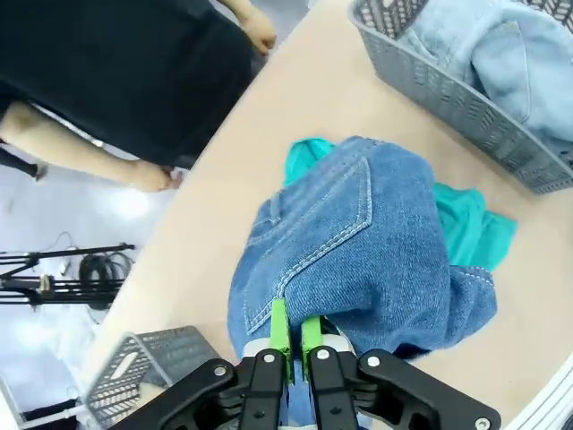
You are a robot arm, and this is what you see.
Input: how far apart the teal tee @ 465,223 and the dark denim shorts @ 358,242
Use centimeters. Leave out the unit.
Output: 21.3
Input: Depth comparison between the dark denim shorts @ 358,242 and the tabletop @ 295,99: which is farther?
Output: tabletop
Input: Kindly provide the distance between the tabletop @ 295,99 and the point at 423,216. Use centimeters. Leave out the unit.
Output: 33.0
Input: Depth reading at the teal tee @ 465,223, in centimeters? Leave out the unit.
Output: 29.8
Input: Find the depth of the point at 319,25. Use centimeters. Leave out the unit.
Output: 43.3
